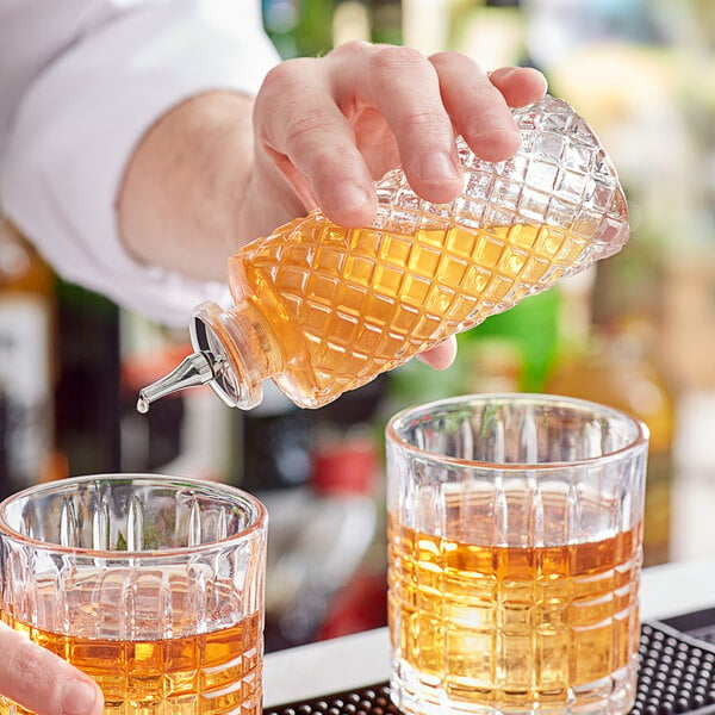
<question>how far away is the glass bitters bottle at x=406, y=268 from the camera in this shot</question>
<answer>Somewhere near 60.6 cm.</answer>
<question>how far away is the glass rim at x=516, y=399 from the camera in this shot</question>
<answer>Somewhere near 66.7 cm.</answer>
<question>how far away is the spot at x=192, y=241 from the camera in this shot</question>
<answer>Somewhere near 84.4 cm.</answer>
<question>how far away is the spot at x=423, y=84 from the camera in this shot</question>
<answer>Somewhere near 62.8 cm.</answer>
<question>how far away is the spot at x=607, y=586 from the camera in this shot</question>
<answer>Somewhere near 62.3 cm.</answer>
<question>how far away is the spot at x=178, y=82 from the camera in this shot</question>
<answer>Somewhere near 86.9 cm.</answer>
